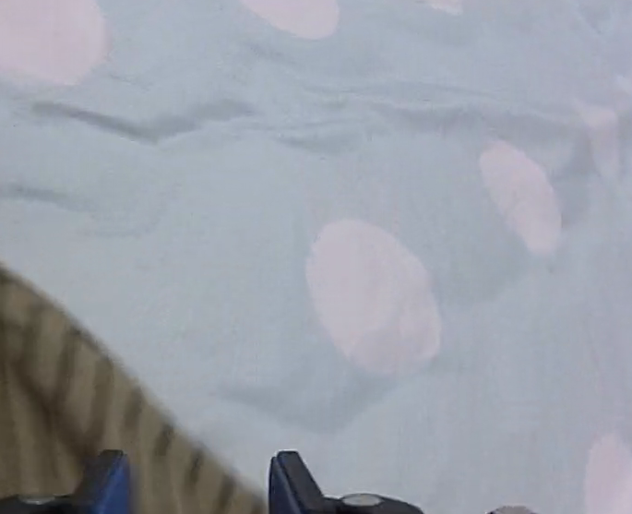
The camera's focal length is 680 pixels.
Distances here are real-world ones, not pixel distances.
spatial distance point (79, 301) to point (419, 172): 0.185m
viewer distance to point (211, 501): 0.172m
point (79, 301) observed depth: 0.205m
sensor-to-point (598, 241) distance: 0.416m
point (419, 172) vs point (184, 153) nearer: Point (184, 153)
point (610, 306) camera range: 0.393m
